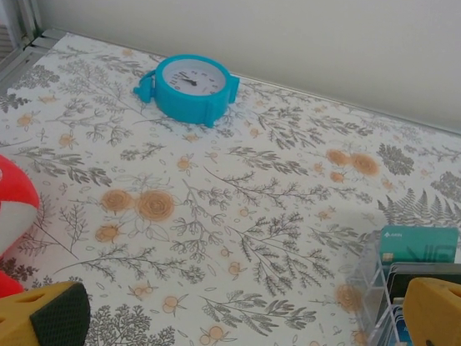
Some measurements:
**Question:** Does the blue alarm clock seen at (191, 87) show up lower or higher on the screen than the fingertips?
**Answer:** In the 2D image, the blue alarm clock seen at (191, 87) appears higher than the fingertips.

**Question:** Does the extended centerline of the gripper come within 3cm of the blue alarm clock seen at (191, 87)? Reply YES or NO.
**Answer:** NO

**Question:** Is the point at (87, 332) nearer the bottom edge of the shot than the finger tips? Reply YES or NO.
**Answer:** YES.

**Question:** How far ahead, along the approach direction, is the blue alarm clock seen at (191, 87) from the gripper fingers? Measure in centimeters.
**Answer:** Something like 38.4cm.

